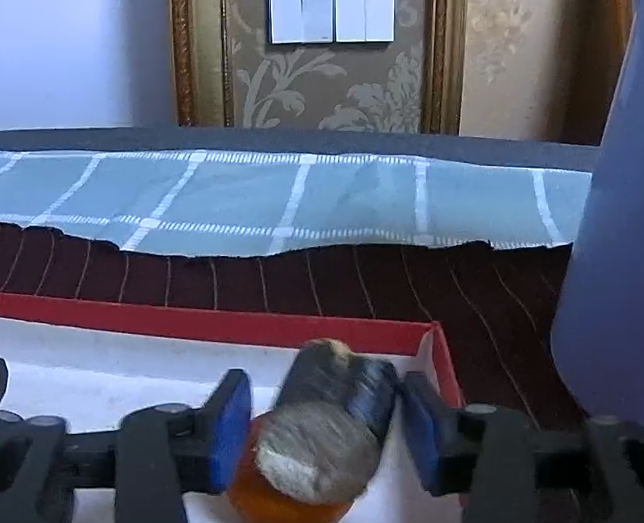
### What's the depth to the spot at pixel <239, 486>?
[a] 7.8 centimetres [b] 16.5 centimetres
b

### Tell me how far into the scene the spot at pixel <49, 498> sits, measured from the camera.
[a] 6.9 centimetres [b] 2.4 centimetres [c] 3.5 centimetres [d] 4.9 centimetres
a

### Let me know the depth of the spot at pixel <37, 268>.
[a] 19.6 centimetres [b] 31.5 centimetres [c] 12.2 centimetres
b

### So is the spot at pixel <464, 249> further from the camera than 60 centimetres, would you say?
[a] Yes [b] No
b

